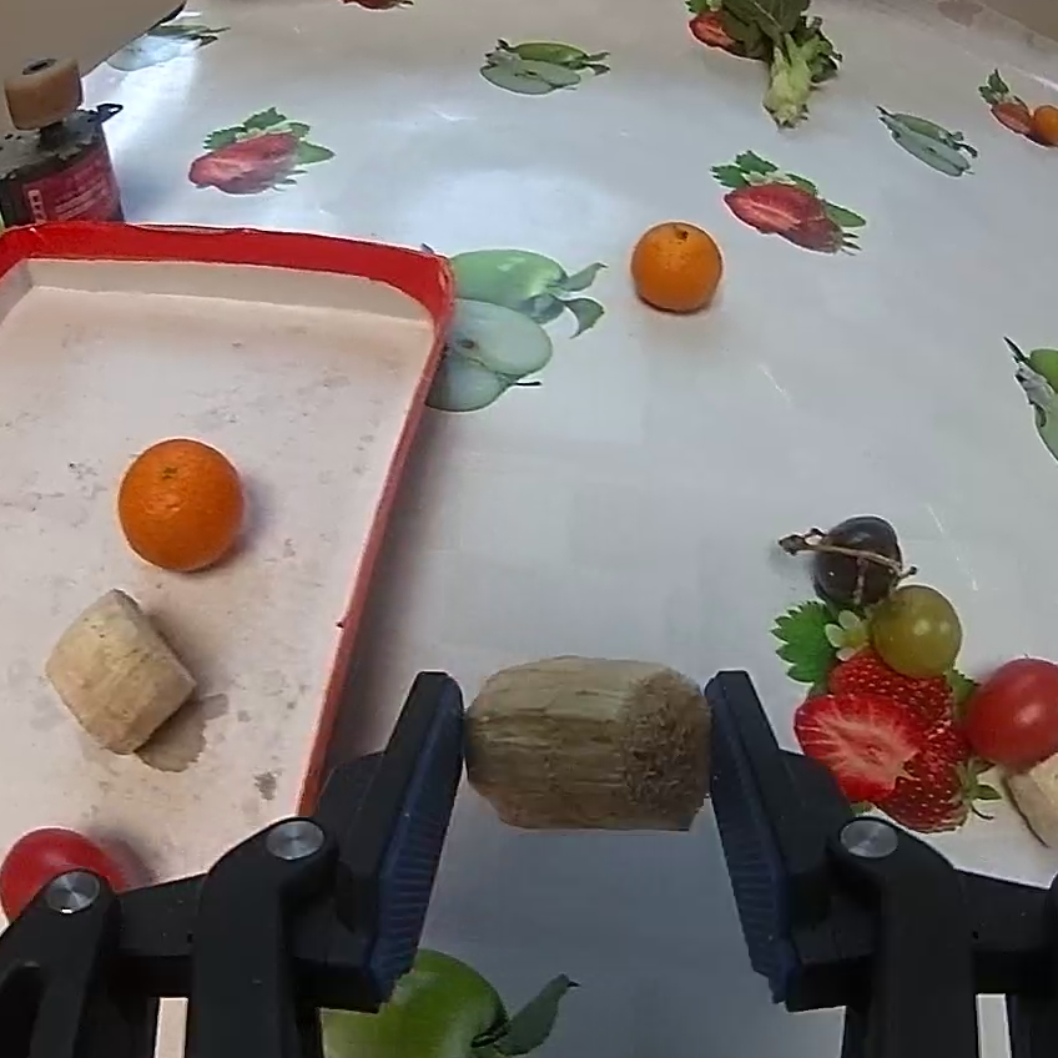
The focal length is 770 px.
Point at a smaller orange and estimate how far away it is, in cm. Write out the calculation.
Location: (678, 261)
Opposite edges: (631, 256), (720, 276)
Span in the image = √((720 − 631)² + (276 − 256)²) = 91 px
Real span ≈ 3.5 cm
Depth = focal length × real span ÷ span in the image = 770 × 3.5 ÷ 91 = 29.6 cm
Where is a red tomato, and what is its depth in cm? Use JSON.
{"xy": [1024, 705], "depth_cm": 18.1}
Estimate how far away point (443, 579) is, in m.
0.213
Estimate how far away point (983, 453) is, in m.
0.273
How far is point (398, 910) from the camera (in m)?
0.076
